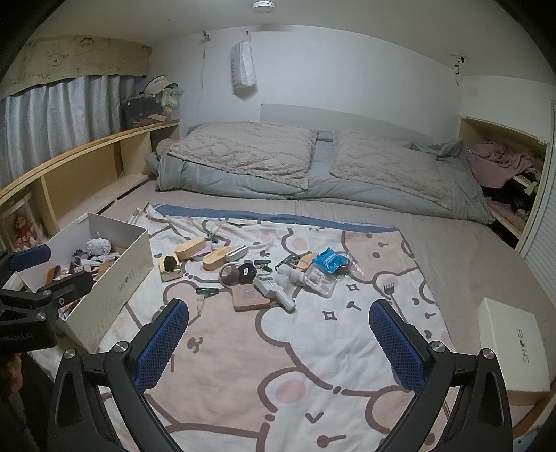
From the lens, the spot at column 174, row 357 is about 29.4 cm away.
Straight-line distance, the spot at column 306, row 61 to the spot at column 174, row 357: 142.4 cm.
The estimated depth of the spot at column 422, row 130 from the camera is 105.0 cm.
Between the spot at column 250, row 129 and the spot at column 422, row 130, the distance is 110.6 cm.
